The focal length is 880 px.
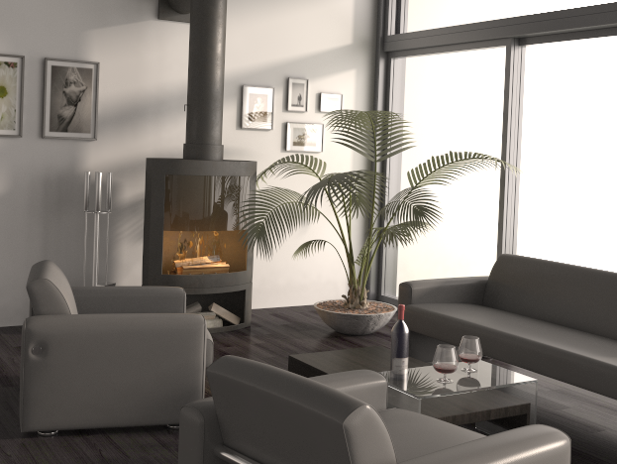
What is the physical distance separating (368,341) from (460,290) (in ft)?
2.98

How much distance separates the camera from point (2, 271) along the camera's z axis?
20.7 ft

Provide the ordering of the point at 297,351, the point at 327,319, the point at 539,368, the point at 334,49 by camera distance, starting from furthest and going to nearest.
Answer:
1. the point at 334,49
2. the point at 327,319
3. the point at 297,351
4. the point at 539,368

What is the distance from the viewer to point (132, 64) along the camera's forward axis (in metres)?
6.60

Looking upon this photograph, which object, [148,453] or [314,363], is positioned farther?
[314,363]

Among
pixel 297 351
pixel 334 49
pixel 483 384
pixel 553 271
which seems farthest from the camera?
pixel 334 49

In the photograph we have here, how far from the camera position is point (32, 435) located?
13.6 feet

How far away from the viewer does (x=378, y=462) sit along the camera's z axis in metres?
2.39

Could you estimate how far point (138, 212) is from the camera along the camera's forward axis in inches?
266

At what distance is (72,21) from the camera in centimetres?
635

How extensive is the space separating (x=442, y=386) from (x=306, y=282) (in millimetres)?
3753

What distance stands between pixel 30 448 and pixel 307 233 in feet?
12.7

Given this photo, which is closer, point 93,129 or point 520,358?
point 520,358

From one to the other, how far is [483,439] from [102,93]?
15.5 ft

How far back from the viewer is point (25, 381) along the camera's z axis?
4.05 m

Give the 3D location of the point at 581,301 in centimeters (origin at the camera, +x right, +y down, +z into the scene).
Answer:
(158, 40, 509)

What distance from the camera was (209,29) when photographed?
6193 millimetres

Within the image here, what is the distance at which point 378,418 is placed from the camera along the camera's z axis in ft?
7.80

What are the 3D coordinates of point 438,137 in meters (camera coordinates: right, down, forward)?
(1.21, -0.88, 8.14)

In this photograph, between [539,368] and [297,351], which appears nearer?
[539,368]

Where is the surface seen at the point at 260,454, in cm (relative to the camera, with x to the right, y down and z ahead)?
(-14, 66, 269)

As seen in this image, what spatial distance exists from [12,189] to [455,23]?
426 cm

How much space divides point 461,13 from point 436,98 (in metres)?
0.86
